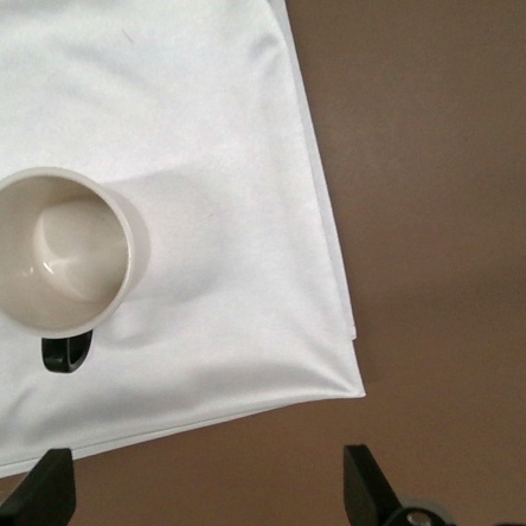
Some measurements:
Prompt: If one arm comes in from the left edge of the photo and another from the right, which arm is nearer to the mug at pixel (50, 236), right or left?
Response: Left.

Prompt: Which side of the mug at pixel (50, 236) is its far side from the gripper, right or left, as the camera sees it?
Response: Left.

